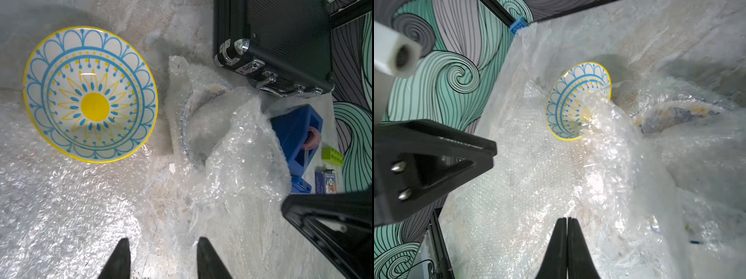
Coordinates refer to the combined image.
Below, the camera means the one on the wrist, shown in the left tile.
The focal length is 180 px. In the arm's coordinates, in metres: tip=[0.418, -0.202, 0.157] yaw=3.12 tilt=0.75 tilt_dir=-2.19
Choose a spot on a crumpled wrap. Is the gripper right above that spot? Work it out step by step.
Crumpled wrap: pixel (231, 147)
Spot straight below the gripper: (108, 197)
Offset right in the picture ≈ 0.125 m
Offset up in the picture ≈ 0.055 m
Picture right, in the arm's axes = (cos(yaw), sin(yaw)) = (cos(3.12), sin(3.12)) = (-1.000, 0.022)
Picture up, in the arm's axes = (-sin(yaw), cos(yaw)) = (-0.022, -1.000)
Move = offset right * picture right + offset up * picture up = 0.125 * (-1.000, 0.022) + 0.055 * (-0.022, -1.000) = (-0.126, -0.052) m
Goal = tip + move = (0.418, -0.202) + (-0.126, -0.052) = (0.292, -0.254) m
Length of the move = sqrt((-0.126)^2 + (-0.052)^2) = 0.136 m
Lined up (within 0.02 m)? 0.136 >= 0.02, so no
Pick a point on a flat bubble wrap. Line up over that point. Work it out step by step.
Flat bubble wrap: pixel (17, 199)
Spot straight below the gripper: (108, 197)
Offset right in the picture ≈ -0.089 m
Offset up in the picture ≈ 0.004 m
Picture right, in the arm's axes = (cos(yaw), sin(yaw)) = (cos(3.12), sin(3.12)) = (-1.000, 0.022)
Picture up, in the arm's axes = (-sin(yaw), cos(yaw)) = (-0.022, -1.000)
Move = offset right * picture right + offset up * picture up = -0.089 * (-1.000, 0.022) + 0.004 * (-0.022, -1.000) = (0.089, -0.006) m
Goal = tip + move = (0.418, -0.202) + (0.089, -0.006) = (0.507, -0.208) m
Length of the move = sqrt(0.089^2 + (-0.006)^2) = 0.089 m
Already lined up (within 0.02 m)? 0.089 >= 0.02, so no
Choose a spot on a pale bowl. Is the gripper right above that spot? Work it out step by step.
Pale bowl: pixel (90, 93)
Spot straight below the gripper: (108, 197)
Offset right in the picture ≈ -0.026 m
Offset up in the picture ≈ 0.113 m
Picture right, in the arm's axes = (cos(yaw), sin(yaw)) = (cos(3.12), sin(3.12)) = (-1.000, 0.022)
Picture up, in the arm's axes = (-sin(yaw), cos(yaw)) = (-0.022, -1.000)
Move = offset right * picture right + offset up * picture up = -0.026 * (-1.000, 0.022) + 0.113 * (-0.022, -1.000) = (0.024, -0.114) m
Goal = tip + move = (0.418, -0.202) + (0.024, -0.114) = (0.442, -0.316) m
Length of the move = sqrt(0.024^2 + (-0.114)^2) = 0.116 m
Lined up (within 0.02 m)? 0.116 >= 0.02, so no
